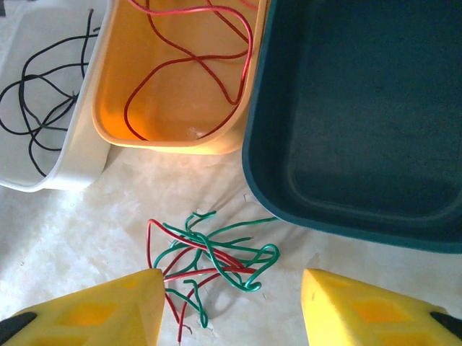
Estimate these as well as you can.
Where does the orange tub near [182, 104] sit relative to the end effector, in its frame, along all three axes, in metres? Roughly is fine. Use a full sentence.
Seen from the gripper's frame, the fingertips reach the orange tub near [182, 104] by moving 0.05 m to the left, 0.01 m up and 0.24 m forward.
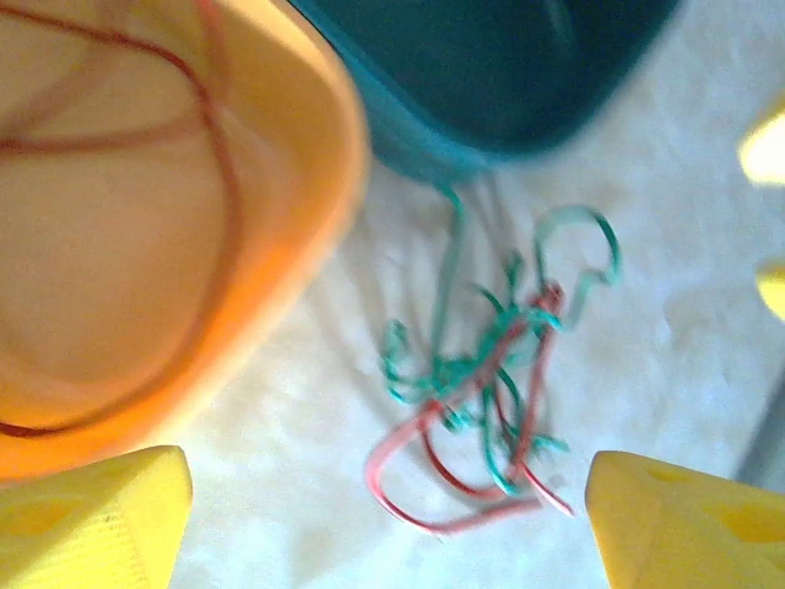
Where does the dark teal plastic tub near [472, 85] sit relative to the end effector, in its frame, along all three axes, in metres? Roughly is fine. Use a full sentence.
Seen from the gripper's frame, the fingertips reach the dark teal plastic tub near [472, 85] by moving 0.04 m to the right, 0.06 m up and 0.19 m forward.
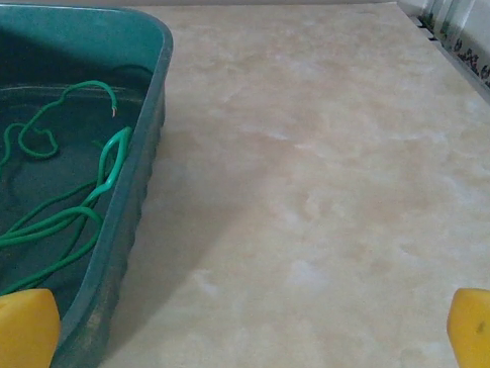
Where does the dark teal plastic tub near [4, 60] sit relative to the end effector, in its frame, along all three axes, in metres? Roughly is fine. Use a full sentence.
Seen from the gripper's frame, the fingertips reach the dark teal plastic tub near [4, 60] by moving 0.18 m to the left, 0.01 m up and 0.21 m forward.
